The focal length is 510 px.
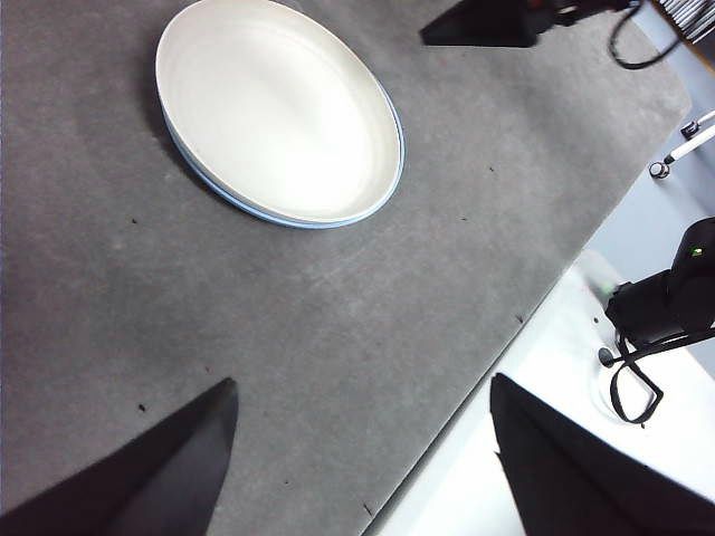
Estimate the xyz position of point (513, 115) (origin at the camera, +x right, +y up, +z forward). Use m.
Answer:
(0.169, 0.176, 0.584)

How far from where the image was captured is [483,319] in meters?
0.45

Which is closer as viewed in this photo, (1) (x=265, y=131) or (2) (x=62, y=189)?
(2) (x=62, y=189)

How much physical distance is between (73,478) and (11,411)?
24.5cm

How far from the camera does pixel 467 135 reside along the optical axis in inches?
21.10

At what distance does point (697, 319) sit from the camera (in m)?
0.43

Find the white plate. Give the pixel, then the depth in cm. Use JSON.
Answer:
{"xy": [278, 106], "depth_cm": 43.3}

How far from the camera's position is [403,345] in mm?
402

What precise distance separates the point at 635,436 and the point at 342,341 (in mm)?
305

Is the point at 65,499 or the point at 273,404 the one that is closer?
the point at 65,499

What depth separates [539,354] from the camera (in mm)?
463

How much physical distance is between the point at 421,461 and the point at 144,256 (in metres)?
0.24

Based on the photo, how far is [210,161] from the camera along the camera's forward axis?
14.79 inches

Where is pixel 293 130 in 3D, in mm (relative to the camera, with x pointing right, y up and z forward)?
(-62, 118, 431)

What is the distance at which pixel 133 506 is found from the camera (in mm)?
77

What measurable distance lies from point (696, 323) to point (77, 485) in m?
0.48

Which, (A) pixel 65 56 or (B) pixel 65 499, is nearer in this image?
(B) pixel 65 499

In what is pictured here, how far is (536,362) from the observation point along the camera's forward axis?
0.46 meters
